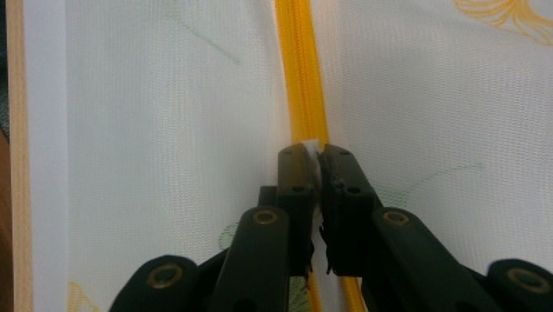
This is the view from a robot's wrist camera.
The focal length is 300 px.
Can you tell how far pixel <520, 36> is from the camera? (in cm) About 13 centimeters
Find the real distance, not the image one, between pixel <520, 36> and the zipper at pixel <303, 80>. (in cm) About 10 centimeters
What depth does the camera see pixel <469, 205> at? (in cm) About 13 centimeters
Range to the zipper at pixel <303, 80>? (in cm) About 12 centimeters
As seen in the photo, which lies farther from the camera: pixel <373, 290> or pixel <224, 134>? Pixel <224, 134>
